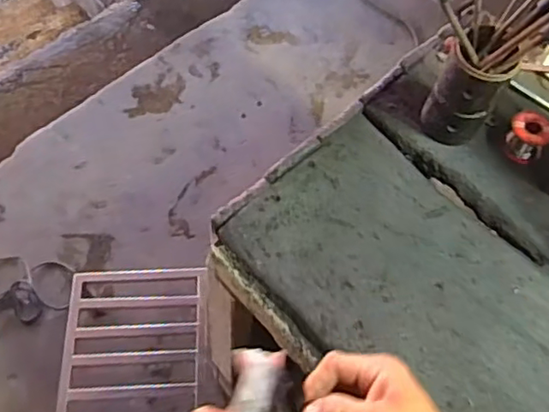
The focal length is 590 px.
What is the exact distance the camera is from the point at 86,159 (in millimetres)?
1841

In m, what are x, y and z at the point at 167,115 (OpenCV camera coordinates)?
(-0.354, -0.302, 1.919)

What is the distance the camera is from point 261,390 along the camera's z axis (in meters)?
0.533

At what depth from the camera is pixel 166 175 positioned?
1.811 meters

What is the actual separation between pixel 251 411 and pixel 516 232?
18.34 inches

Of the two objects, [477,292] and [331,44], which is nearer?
[477,292]

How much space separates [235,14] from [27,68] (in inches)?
35.28

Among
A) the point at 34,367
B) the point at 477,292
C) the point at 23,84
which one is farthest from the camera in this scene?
the point at 23,84

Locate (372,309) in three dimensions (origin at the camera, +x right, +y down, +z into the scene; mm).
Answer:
(119, 123, 764)

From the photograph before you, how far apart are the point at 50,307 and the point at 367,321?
111.8 centimetres

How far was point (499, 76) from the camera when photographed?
689 mm

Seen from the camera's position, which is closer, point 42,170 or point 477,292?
point 477,292

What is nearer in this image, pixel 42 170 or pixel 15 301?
pixel 15 301

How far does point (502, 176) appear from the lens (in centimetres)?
83.3

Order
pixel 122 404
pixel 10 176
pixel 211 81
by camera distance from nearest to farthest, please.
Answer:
pixel 122 404 → pixel 10 176 → pixel 211 81

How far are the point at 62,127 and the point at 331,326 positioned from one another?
1420mm

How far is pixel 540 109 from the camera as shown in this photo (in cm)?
88.2

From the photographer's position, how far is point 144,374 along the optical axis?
4.874 ft

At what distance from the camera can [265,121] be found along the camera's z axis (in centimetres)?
193.2

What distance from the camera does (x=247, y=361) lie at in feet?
1.727

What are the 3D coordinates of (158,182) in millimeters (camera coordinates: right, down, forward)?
(-355, -76, 1796)

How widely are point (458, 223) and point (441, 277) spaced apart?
82 millimetres

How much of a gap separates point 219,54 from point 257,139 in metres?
0.371
